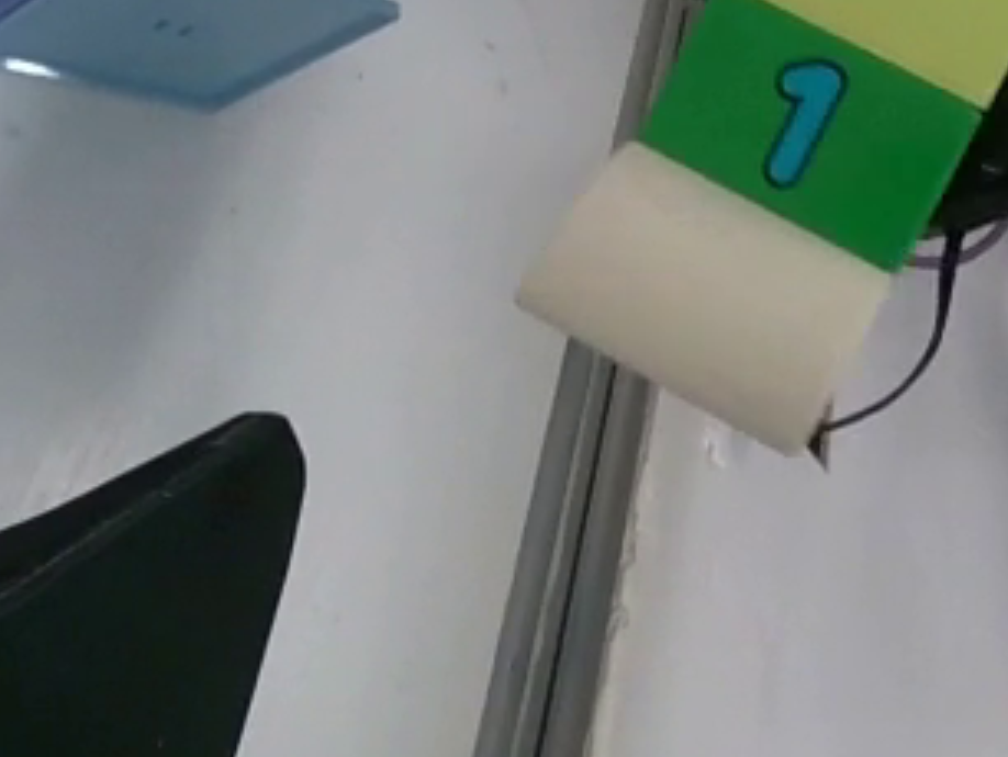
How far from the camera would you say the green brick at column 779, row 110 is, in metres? 0.137 metres
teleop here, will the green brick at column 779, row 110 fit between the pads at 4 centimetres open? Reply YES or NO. YES
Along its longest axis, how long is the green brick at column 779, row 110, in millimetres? 31 millimetres
